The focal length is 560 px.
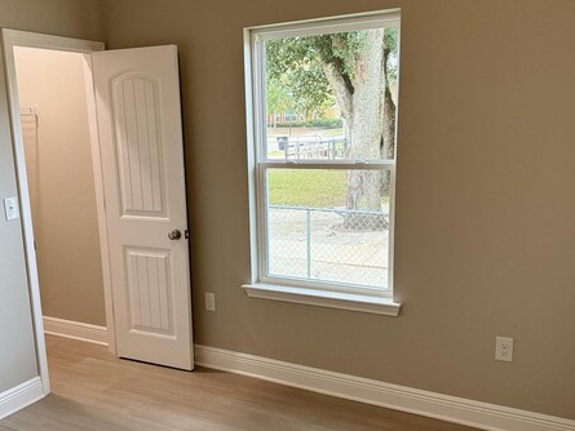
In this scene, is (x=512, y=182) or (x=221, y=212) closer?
(x=512, y=182)

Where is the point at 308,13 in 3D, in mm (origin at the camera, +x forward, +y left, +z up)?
(2845, -100, 1008)

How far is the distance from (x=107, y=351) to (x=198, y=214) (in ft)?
4.14

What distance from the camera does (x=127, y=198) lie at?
3443 millimetres

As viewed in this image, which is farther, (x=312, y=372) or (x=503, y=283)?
(x=312, y=372)

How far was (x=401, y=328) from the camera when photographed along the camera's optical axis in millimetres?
2901

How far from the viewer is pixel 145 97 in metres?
3.26

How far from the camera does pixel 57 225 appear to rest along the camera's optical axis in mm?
3932

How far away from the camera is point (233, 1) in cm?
302

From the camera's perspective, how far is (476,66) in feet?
8.33

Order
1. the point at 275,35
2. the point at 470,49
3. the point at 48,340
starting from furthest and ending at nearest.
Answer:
1. the point at 48,340
2. the point at 275,35
3. the point at 470,49

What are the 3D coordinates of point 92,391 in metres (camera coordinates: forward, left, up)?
(3.19, 1.15, -1.04)

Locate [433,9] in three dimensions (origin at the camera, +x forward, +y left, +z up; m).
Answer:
(2.58, -0.65, 0.92)

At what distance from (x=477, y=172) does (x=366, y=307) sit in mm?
893

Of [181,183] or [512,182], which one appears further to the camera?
[181,183]

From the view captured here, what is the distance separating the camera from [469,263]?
2.68 m

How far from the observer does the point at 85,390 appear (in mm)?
3206

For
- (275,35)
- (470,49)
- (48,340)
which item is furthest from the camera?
(48,340)

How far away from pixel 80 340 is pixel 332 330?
6.57ft

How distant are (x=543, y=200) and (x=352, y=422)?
55.9 inches

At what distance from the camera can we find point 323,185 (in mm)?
3030

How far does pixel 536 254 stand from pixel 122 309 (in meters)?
2.50

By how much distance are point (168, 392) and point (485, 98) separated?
2291 millimetres
